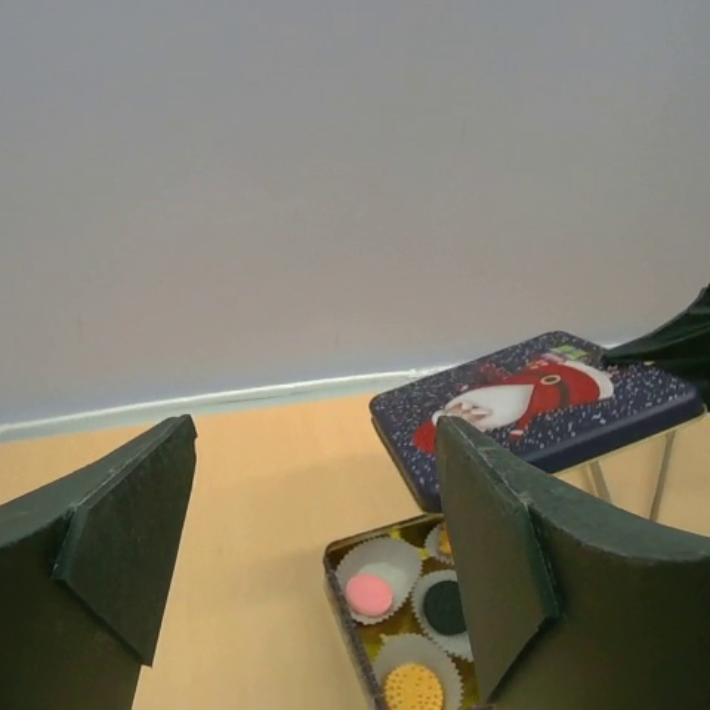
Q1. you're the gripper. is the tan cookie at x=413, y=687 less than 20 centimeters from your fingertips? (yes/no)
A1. no

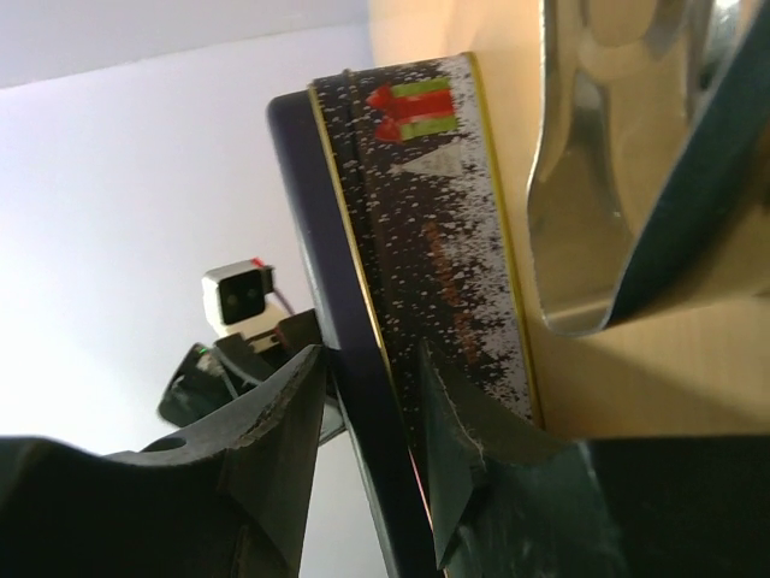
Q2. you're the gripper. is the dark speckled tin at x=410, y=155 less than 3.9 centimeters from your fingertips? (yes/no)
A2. no

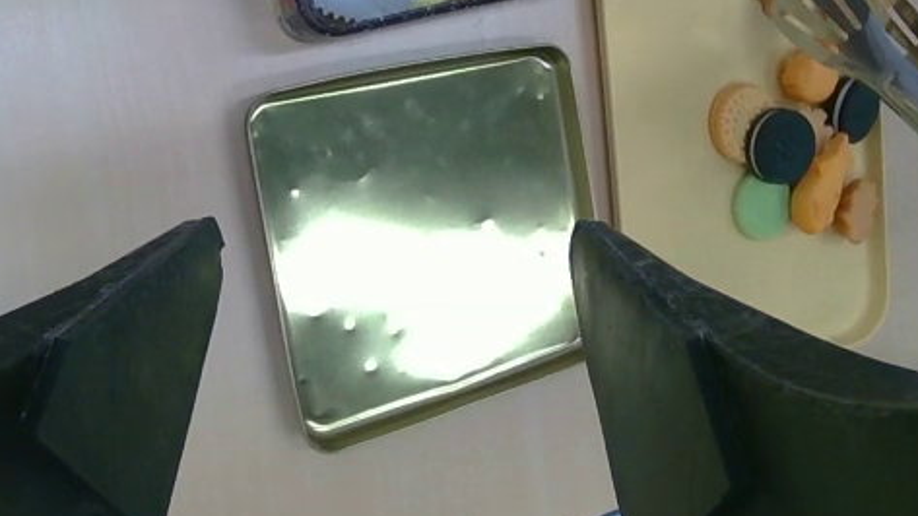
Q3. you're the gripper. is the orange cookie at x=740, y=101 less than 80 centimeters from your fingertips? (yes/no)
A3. yes

